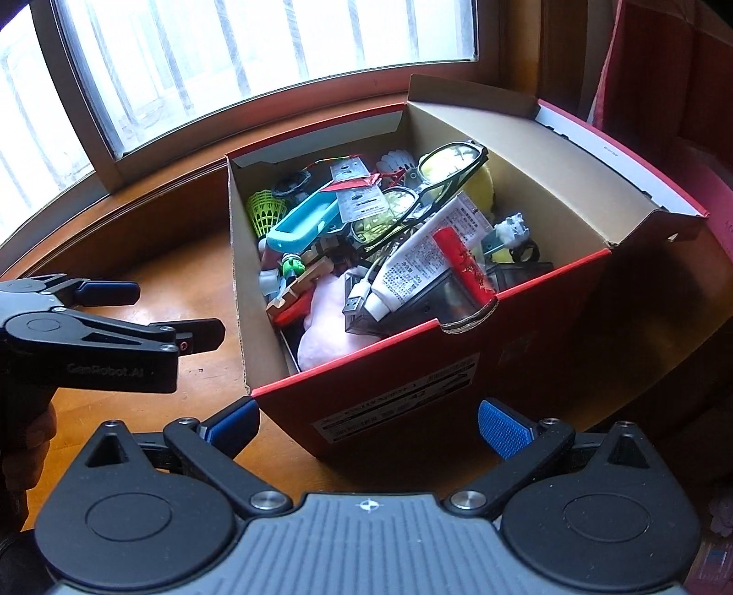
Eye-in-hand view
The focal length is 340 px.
[request] Farther one, the surface at (x=435, y=105) or the surface at (x=159, y=556)?
[reply] the surface at (x=435, y=105)
[request] Farther one, the surface at (x=522, y=294) or the surface at (x=177, y=76)?
[reply] the surface at (x=177, y=76)
[request] Farther one, the surface at (x=248, y=407) or the surface at (x=172, y=557)?
[reply] the surface at (x=248, y=407)
[request] Estimate how far from the lens the surface at (x=432, y=197) is.
[reply] 26.4 centimeters
[request] how far away is the surface at (x=522, y=294) from the surface at (x=248, y=407)
[reply] 16.2 centimeters
[request] what's the real distance the surface at (x=159, y=556) to the surface at (x=172, y=557)
[reply] 0.2 centimeters
